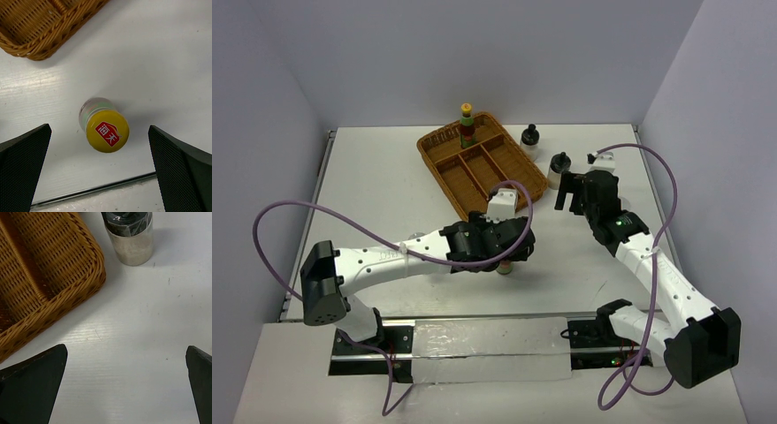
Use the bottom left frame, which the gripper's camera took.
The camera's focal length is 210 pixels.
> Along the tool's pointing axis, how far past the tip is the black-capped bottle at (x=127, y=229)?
about 16.1 centimetres
